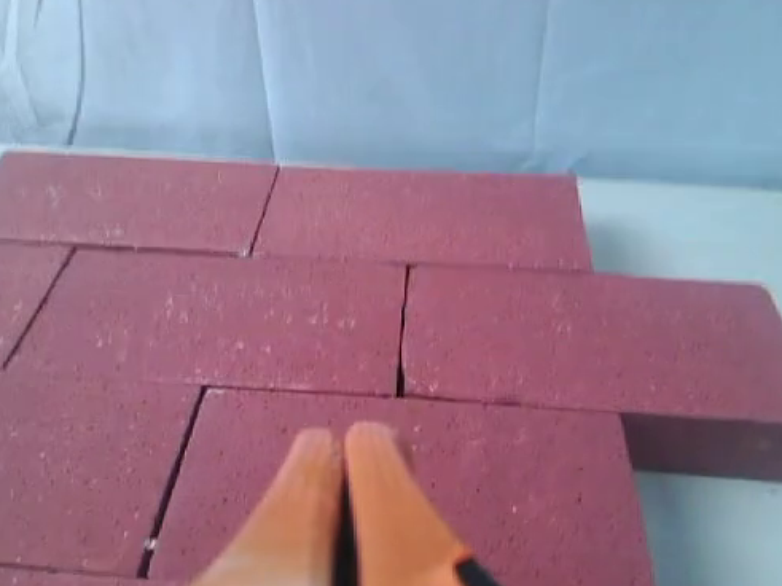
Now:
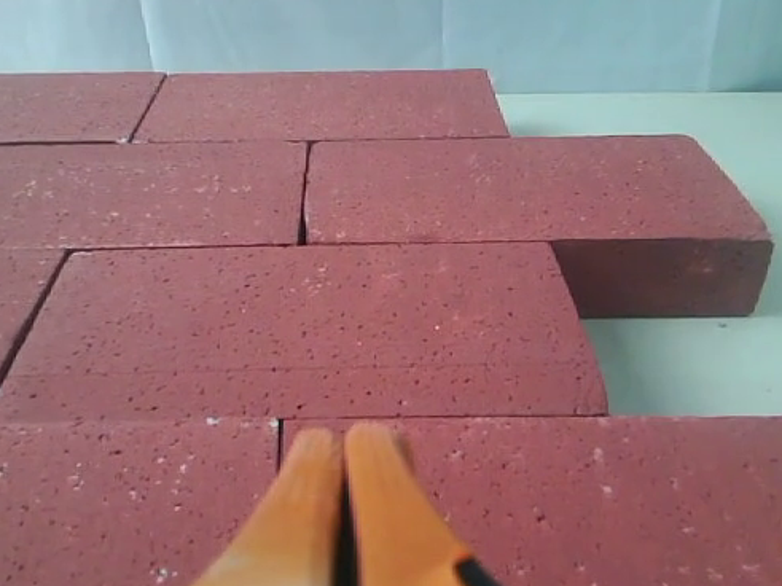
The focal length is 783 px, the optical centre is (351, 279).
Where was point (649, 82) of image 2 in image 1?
[738, 173]
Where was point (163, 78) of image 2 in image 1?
[276, 173]
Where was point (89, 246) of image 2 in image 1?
[221, 382]
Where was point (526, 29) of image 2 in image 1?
[620, 120]
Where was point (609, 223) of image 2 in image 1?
[676, 395]
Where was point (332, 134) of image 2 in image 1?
[428, 256]
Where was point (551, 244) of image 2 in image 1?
[622, 417]
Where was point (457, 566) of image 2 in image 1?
on the gripper
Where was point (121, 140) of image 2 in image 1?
[243, 252]
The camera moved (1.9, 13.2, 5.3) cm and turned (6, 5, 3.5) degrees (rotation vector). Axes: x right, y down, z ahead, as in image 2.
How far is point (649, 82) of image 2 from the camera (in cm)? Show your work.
Match in image 1: (738, 173)
Lens distortion: small
With the camera's turn undone = (738, 173) rotated by (-6, -5, -3.5) degrees = (649, 238)
Disparity in y = 238 - 82 = 156 px
Pixels from centre = 238 - 279 = -41 px
Depth = (focal length · move down - pixels from centre · move ahead) / disparity = (783 · 13.2 - (-41) · 5.3) / 156 = (10335.6 - (-217.3)) / 156 = 10552.9 / 156 = 67.6 cm
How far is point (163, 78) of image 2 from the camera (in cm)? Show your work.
Match in image 1: (276, 173)
Lens distortion: small
With the camera's turn undone = (276, 173) rotated by (-6, -5, -3.5) degrees = (203, 262)
Disparity in y = 262 - 78 = 184 px
Pixels from centre = 262 - 279 = -17 px
Depth = (focal length · move down - pixels from centre · move ahead) / disparity = (783 · 13.2 - (-17) · 5.3) / 184 = (10335.6 - (-90.1)) / 184 = 10425.7 / 184 = 56.7 cm
